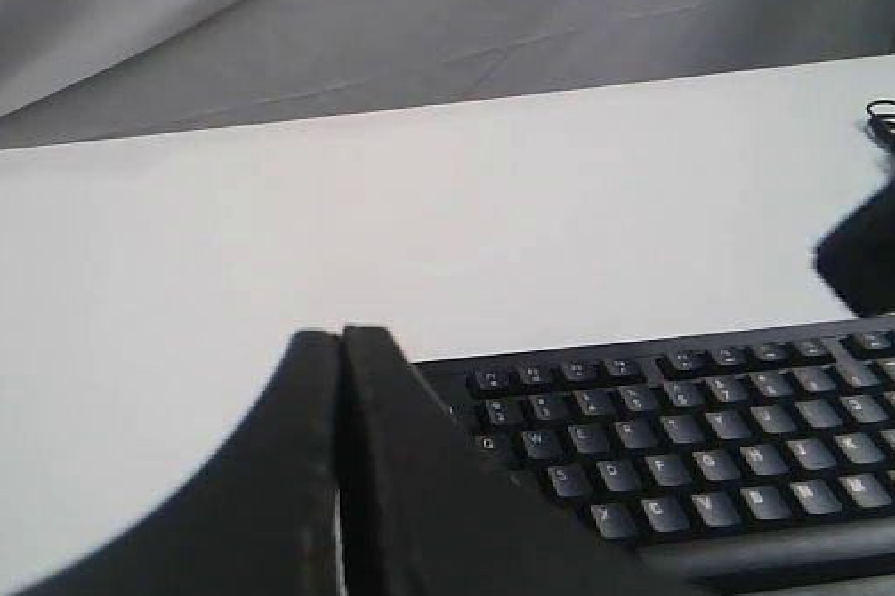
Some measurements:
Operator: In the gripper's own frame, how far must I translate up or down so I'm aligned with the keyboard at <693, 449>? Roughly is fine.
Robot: down 0.14 m
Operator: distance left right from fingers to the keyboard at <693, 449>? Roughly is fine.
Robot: right 0.14 m
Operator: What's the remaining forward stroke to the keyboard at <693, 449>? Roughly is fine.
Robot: about 0.18 m
